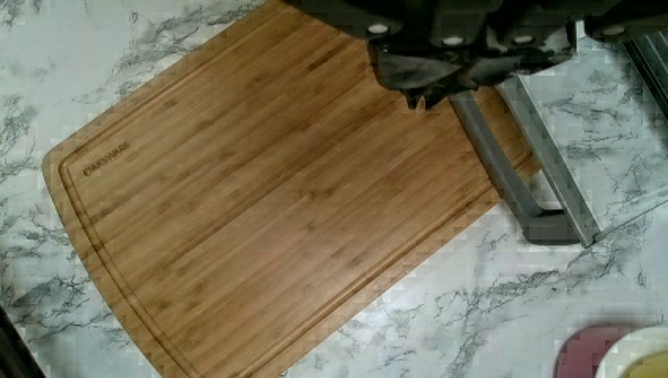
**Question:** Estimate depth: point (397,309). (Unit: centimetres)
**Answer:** Approximately 45.0 centimetres.

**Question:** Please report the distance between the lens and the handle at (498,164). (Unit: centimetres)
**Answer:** About 43.6 centimetres.

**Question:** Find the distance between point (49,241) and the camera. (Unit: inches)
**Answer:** It's about 17.5 inches away.

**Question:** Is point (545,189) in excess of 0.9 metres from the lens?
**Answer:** no

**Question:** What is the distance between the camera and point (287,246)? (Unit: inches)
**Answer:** The depth is 17.5 inches.

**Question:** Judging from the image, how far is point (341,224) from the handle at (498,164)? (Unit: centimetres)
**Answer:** Roughly 15.2 centimetres in a straight line.

